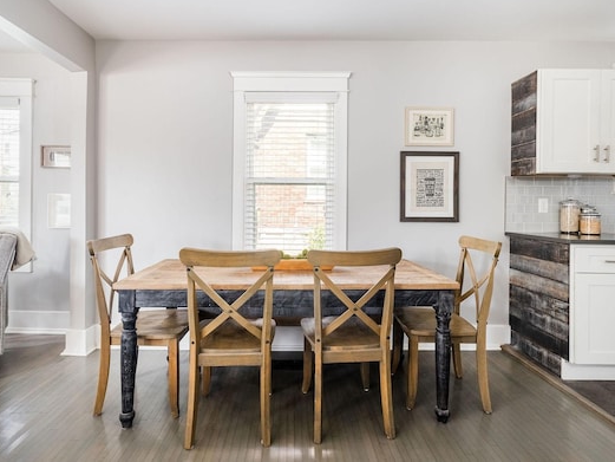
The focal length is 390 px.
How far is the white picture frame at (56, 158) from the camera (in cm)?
363.7
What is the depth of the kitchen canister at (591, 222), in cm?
307.0
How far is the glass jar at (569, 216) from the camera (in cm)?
321.1
